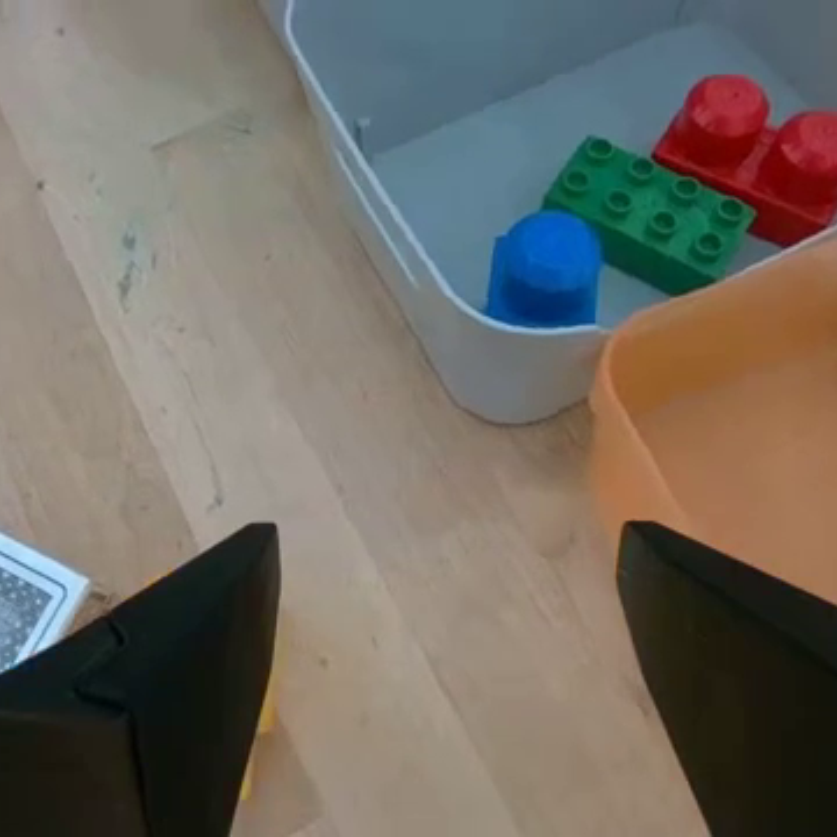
Question: Was the camera aimed too far left to have the orange tray at (752, 454) centred?
Answer: yes

Question: To get the green brick at (668, 224) centred in the shot as soon as possible, should the camera turn right or left?
Answer: right

